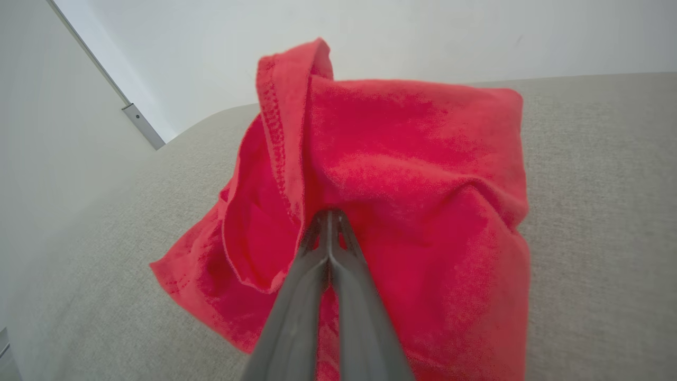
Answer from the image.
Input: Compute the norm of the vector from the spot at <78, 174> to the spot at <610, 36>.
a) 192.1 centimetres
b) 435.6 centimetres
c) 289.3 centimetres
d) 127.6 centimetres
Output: d) 127.6 centimetres
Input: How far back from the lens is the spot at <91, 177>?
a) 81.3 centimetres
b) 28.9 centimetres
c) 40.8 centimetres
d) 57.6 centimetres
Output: a) 81.3 centimetres
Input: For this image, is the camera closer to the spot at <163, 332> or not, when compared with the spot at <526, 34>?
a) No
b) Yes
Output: b) Yes
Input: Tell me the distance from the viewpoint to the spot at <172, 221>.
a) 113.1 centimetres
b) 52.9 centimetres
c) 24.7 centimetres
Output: c) 24.7 centimetres
